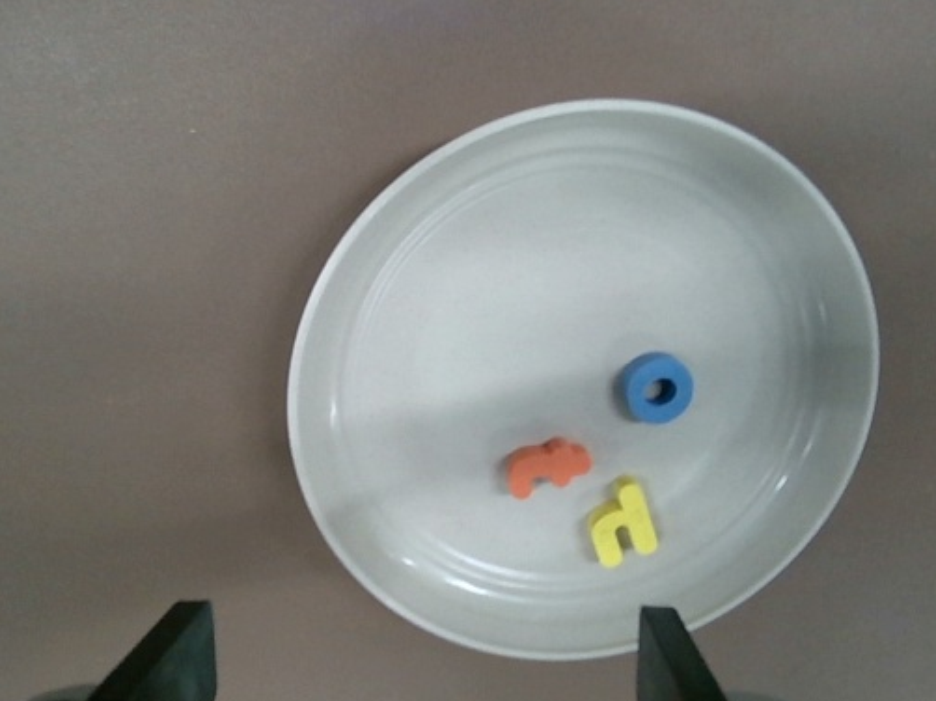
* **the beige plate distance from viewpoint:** 0.239 metres
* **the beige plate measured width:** 0.195 metres
